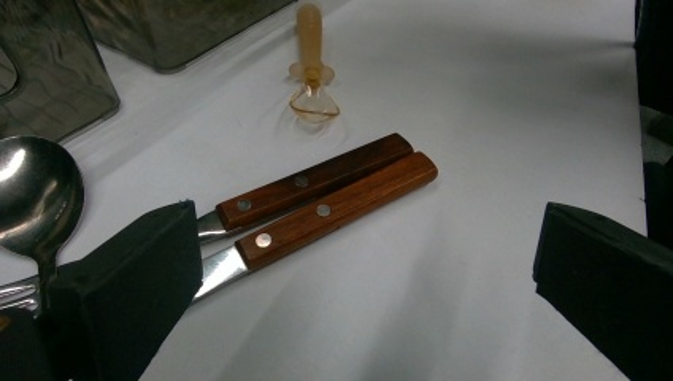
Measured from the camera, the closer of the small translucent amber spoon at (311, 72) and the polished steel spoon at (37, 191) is the polished steel spoon.
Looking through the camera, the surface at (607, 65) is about 275 millimeters away.
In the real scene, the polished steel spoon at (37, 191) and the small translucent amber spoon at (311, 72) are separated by 144 millimeters, point to point.
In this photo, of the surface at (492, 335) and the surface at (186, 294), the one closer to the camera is the surface at (186, 294).
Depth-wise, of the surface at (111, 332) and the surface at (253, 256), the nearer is the surface at (111, 332).
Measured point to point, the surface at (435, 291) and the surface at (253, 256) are 74 millimeters apart.
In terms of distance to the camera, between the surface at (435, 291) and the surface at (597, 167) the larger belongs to the surface at (597, 167).
